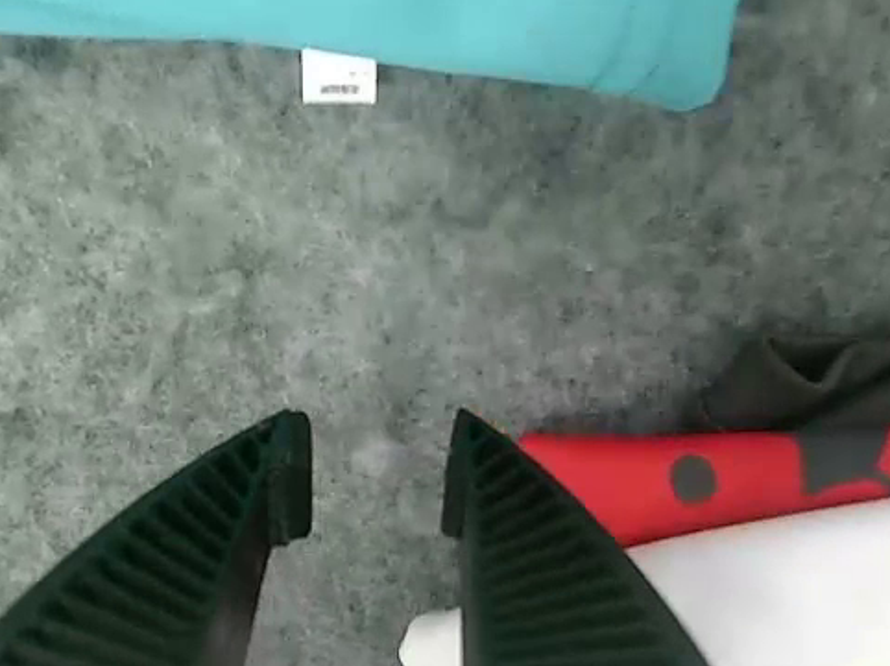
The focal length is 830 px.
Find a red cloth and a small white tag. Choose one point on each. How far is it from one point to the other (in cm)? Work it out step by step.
Red cloth: at (737, 475), depth ≈ 16.5 cm
Small white tag: at (340, 80), depth ≈ 15.0 cm
Gap across the image ≈ 10.8 cm
Depth gap = 16.5 - 15.0 = 1.5 cm
Distance = √(gap across the image² + depth gap²) = √(10.8² + 1.5²) = 10.9 cm
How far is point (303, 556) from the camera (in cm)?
19.5
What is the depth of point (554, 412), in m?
0.185
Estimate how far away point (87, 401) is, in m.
0.180
